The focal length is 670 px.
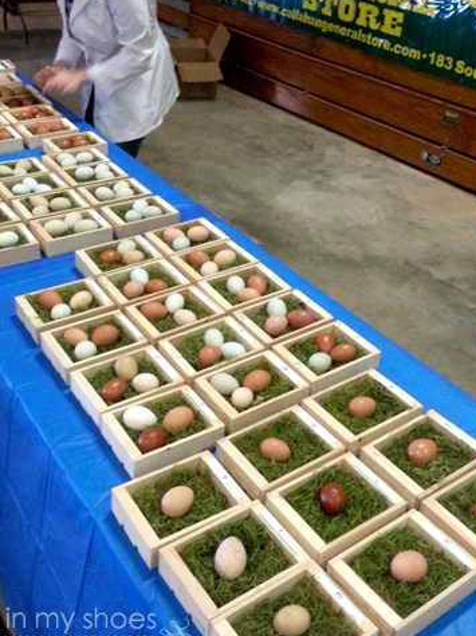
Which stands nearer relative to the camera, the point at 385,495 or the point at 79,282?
the point at 385,495

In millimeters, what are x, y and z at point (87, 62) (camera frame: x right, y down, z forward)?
(-619, -1054, 2684)

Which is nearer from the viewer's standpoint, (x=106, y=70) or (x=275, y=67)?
(x=106, y=70)

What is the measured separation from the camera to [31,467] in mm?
1382

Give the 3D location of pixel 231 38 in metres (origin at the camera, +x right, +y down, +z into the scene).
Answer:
(-0.06, -2.47, 5.79)

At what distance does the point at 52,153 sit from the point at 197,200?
1725mm

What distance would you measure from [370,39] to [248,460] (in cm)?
404

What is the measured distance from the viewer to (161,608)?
3.43 ft

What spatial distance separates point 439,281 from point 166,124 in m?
2.64

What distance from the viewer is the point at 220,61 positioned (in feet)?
19.5

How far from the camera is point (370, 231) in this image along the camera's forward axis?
384 cm

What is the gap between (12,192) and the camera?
204 cm

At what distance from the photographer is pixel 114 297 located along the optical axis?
64.3 inches

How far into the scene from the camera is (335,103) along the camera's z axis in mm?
5051

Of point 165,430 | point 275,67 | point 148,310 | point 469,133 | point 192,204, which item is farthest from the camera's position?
point 275,67

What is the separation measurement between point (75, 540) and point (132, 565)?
0.18m

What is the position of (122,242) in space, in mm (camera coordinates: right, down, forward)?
(-322, -212, 1837)

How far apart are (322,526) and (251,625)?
0.22 meters

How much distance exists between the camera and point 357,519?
1174 mm

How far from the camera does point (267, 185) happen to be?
14.0 ft

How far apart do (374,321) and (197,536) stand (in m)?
2.13

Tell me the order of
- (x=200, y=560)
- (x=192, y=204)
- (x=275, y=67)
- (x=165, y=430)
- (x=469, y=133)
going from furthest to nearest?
(x=275, y=67) > (x=469, y=133) > (x=192, y=204) > (x=165, y=430) > (x=200, y=560)

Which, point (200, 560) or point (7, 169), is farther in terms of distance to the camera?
point (7, 169)
